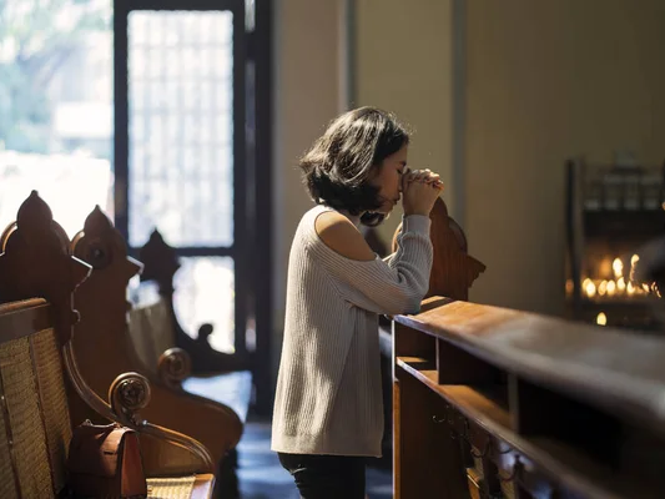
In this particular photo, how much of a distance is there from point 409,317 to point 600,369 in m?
1.56

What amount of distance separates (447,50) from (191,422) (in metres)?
3.97

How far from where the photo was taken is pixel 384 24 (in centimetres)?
728

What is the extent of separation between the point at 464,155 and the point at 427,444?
16.8ft

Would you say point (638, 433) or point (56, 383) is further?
point (56, 383)

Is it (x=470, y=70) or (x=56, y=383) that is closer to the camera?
(x=56, y=383)

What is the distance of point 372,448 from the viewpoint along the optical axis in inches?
95.5

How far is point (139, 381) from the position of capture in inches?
117

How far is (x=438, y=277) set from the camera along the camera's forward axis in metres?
3.10

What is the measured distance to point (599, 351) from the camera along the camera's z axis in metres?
1.06

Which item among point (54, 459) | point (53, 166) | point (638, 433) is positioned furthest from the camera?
point (53, 166)

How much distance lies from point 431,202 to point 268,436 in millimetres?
4748

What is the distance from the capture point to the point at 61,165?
9.57m

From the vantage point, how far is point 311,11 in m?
7.98

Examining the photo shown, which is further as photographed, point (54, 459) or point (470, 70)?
point (470, 70)

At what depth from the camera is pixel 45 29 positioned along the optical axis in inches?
398

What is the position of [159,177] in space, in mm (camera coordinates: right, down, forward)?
(-1384, -573, 8401)

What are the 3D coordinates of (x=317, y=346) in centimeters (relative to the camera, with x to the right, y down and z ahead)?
(-4, 23, 249)

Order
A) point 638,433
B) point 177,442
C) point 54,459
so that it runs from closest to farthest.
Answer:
1. point 638,433
2. point 54,459
3. point 177,442

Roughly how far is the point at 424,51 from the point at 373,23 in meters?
0.41

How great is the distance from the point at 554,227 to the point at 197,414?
4310mm

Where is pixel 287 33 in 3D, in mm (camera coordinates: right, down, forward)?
(-341, -1645, 7997)

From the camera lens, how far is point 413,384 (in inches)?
113
